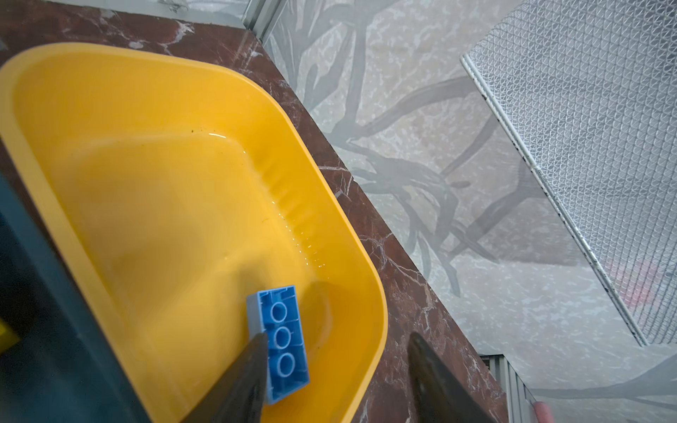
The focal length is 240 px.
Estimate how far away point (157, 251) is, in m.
0.163
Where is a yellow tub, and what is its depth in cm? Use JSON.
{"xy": [147, 183], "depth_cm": 17.6}
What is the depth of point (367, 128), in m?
0.400
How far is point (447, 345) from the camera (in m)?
0.359
